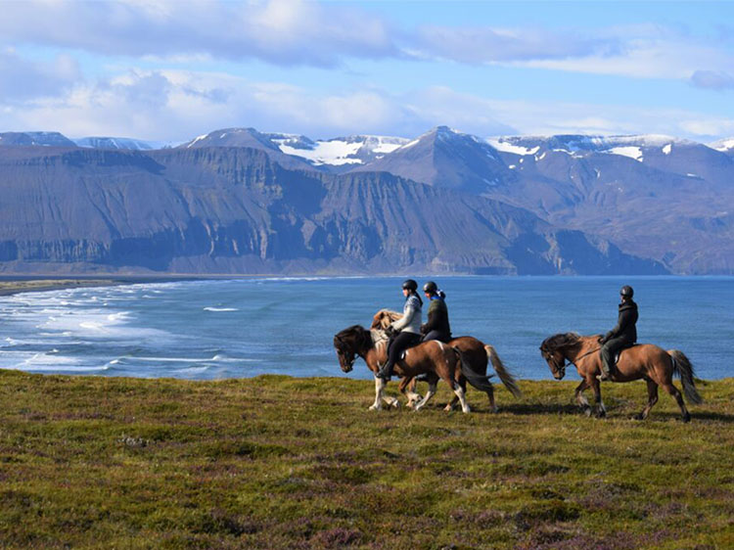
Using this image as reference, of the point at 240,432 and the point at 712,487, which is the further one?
the point at 240,432

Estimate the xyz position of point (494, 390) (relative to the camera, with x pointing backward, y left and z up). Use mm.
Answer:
(-32469, -4447, -4038)

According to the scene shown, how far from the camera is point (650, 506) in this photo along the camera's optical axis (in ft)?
54.1

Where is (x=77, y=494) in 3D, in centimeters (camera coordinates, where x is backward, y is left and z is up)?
(-1609, 499, -379)

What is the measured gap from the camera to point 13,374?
35.8m

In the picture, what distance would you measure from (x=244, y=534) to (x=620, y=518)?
6329mm

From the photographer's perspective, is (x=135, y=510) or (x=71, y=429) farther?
(x=71, y=429)

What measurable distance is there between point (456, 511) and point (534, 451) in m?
5.58

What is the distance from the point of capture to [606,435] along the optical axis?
2305cm

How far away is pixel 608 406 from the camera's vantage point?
28.4 m

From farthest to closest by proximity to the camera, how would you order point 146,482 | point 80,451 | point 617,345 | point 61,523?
point 617,345
point 80,451
point 146,482
point 61,523

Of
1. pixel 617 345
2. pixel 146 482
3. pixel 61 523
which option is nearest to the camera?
pixel 61 523

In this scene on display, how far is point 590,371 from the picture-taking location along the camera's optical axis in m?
25.9

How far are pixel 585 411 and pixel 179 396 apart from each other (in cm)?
1269

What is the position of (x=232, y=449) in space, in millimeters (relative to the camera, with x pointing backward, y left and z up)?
(-20609, 2974, -3861)

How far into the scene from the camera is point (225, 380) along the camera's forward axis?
37.2 m

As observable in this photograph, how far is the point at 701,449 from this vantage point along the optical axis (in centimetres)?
2128

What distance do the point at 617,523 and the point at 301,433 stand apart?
966 cm

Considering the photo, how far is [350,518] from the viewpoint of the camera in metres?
15.6

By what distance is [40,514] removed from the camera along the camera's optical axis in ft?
49.2

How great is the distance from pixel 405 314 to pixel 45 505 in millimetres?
13251

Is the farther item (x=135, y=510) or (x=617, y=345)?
(x=617, y=345)

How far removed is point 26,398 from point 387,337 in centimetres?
1101
